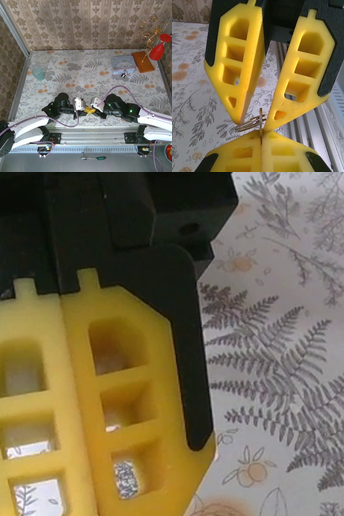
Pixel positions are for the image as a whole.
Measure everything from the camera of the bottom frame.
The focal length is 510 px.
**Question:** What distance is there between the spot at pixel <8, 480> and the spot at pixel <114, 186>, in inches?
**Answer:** roughly 2.2in

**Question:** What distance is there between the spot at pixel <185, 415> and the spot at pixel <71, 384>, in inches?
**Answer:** roughly 0.9in

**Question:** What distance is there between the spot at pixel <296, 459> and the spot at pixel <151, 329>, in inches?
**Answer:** roughly 8.5in

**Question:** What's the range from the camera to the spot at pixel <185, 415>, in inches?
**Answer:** roughly 3.8in

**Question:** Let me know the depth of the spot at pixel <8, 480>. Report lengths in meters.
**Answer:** roughly 0.085m

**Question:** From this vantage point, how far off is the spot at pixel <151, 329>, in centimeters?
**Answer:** roughly 9.3cm

